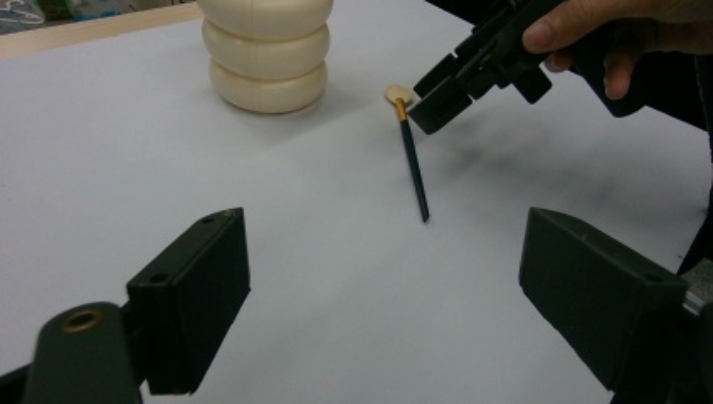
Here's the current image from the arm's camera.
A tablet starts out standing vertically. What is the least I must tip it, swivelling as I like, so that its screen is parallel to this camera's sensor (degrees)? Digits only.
48
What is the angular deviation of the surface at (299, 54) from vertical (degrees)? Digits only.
7
